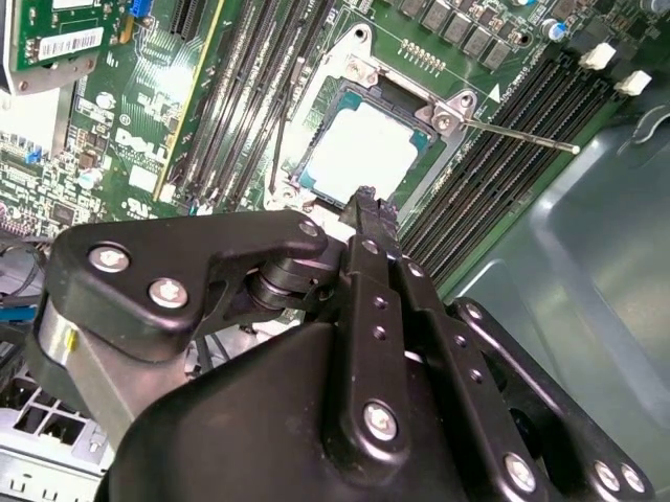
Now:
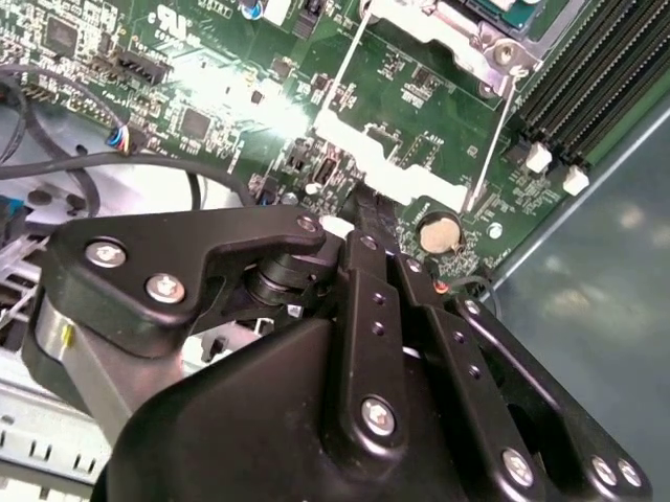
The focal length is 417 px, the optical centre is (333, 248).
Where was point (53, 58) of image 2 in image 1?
[58, 225]
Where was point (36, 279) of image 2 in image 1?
hidden
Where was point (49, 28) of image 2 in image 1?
[55, 209]
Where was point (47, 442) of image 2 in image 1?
[54, 491]
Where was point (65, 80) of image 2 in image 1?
hidden
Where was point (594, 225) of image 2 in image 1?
hidden
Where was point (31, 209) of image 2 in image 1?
hidden
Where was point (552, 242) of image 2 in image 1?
hidden
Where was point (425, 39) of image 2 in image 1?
hidden
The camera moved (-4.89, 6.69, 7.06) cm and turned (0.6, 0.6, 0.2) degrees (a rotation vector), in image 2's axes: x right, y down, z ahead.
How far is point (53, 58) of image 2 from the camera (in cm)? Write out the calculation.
In image 1: (58, 225)
Lens distortion: small
With the camera's turn undone = (58, 225) rotated by (-0.6, -0.6, -0.2) degrees = (52, 230)
Disparity in y = 230 - 58 = 172 px
Pixels from centre = 230 - 248 = -18 px
Depth = (focal length * move down - pixels from centre * move ahead) / disparity = (417 * 6.69 - (-18) * 7.06) / 172 = (2789.73 - (-127.08)) / 172 = 2916.81 / 172 = 17.0 cm
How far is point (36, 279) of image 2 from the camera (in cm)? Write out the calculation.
In image 1: hidden, so can't triangulate
Depth by eye ≈ 18.3 cm
